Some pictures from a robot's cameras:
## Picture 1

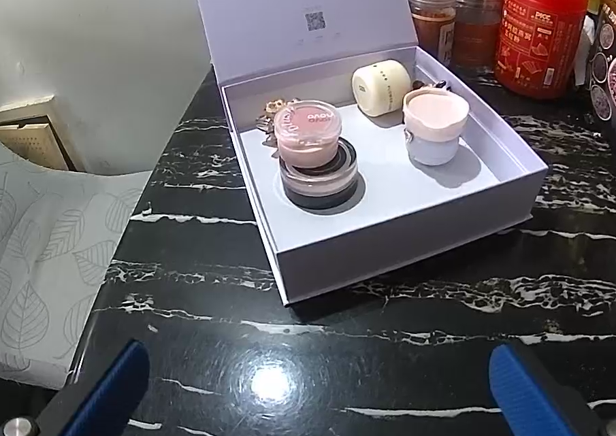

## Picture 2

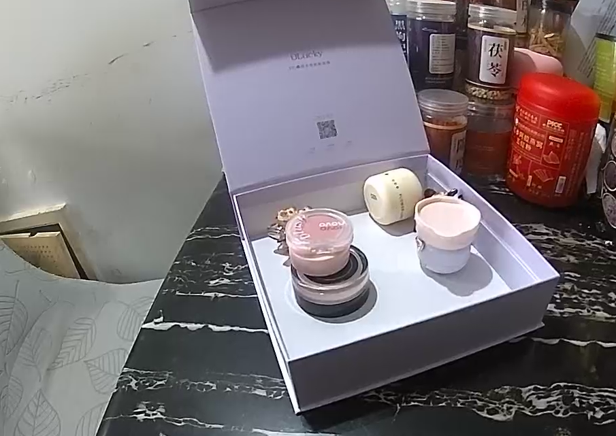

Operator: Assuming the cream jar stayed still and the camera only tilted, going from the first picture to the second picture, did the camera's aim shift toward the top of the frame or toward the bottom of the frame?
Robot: toward the top of the frame
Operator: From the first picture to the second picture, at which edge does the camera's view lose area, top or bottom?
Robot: bottom
